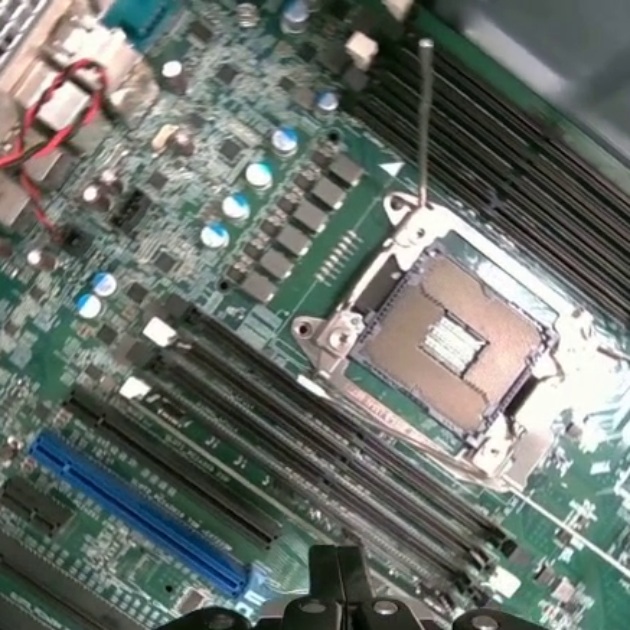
I'm curious how wide the processor socket at (457, 346) is.
=> 2.3 inches
At what distance from the camera does the processor socket at (457, 346) appear?
=> 8.2 inches
How far back from the lens is the motherboard at (245, 356)?
=> 7.9 inches
need distance the motherboard at (245, 356) to the processor socket at (457, 346)
=> 3.1 inches
